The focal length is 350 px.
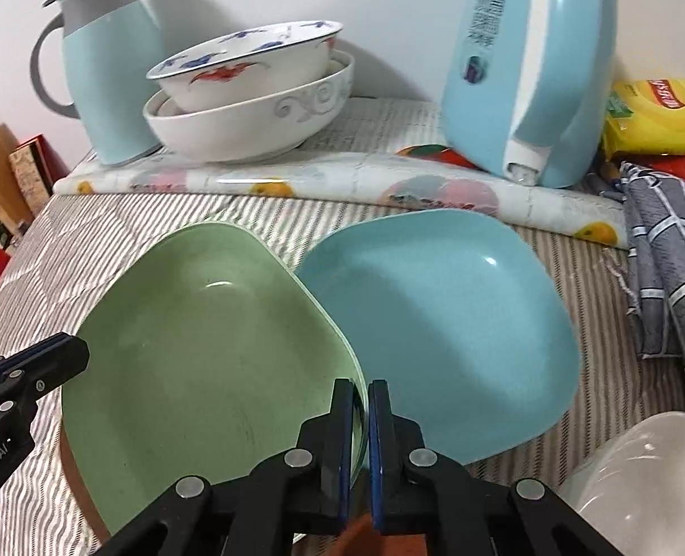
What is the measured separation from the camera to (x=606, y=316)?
18.0 centimetres

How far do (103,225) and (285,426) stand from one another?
0.927 ft

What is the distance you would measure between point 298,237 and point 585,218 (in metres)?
0.204

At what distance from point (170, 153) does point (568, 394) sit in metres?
0.405

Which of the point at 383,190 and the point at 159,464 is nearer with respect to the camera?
the point at 159,464

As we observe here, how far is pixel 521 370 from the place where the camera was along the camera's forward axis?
0.161 meters

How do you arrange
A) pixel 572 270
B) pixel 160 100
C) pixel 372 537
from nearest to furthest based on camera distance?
pixel 372 537 → pixel 572 270 → pixel 160 100

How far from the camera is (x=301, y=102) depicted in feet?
0.729

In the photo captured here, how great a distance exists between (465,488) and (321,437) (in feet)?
0.124

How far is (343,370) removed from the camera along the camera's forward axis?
0.389ft

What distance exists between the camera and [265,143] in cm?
24.2

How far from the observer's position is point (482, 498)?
0.058 m

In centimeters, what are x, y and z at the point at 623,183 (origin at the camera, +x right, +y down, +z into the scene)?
(20.1, -7.3, 18.2)

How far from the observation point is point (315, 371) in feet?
0.436

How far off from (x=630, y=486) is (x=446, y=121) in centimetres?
29.2

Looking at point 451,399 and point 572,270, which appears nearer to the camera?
point 451,399

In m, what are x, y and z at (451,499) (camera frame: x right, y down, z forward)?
(0.022, 0.045, 0.057)

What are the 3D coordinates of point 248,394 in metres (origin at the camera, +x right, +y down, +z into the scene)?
(-0.041, 0.049, 0.138)

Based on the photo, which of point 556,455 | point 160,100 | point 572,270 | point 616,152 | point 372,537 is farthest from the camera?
point 160,100

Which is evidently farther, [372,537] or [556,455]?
[556,455]

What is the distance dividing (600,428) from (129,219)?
395 millimetres

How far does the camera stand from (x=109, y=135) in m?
0.301

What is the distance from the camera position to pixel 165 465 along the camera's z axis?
0.126m
